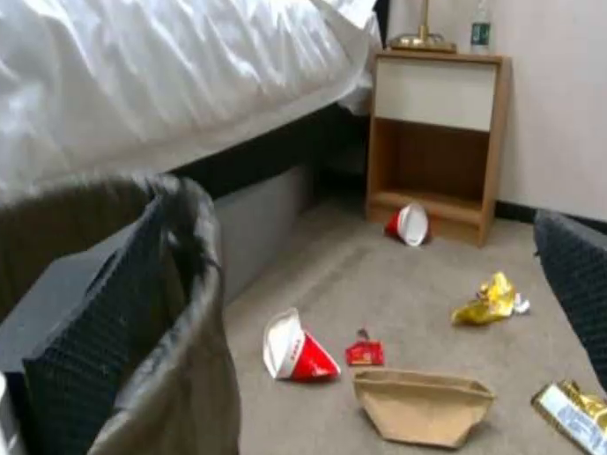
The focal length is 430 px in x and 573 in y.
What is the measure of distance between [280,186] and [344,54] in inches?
12.09

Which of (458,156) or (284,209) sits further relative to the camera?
(458,156)

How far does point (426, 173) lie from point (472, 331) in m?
0.66

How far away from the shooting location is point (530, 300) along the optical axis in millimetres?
974

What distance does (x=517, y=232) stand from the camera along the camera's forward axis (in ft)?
4.35

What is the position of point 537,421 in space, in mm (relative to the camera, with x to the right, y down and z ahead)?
(368, 228, 651)

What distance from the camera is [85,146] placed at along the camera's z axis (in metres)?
0.58

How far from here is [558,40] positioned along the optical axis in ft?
4.10

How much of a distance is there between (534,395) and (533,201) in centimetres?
83.8

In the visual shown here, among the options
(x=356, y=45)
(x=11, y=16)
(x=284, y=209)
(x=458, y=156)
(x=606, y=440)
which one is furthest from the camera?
(x=458, y=156)

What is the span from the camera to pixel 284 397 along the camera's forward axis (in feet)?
2.29

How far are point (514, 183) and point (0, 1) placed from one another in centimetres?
139.9

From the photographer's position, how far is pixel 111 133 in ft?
2.01

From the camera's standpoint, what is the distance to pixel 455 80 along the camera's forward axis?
114.9 cm

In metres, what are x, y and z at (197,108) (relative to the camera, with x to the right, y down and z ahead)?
(-0.180, -0.152, 0.737)

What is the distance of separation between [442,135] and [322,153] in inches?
17.31

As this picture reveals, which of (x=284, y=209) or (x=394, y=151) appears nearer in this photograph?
(x=284, y=209)

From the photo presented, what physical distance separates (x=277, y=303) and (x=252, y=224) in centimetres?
15.8

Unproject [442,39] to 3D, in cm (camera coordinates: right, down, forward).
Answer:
(46.8, -47.6, 141.7)

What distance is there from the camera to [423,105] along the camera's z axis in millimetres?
1210

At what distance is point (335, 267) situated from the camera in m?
1.11

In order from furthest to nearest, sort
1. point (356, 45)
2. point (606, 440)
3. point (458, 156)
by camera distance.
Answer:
point (458, 156) > point (356, 45) > point (606, 440)

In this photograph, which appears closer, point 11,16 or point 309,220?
point 11,16
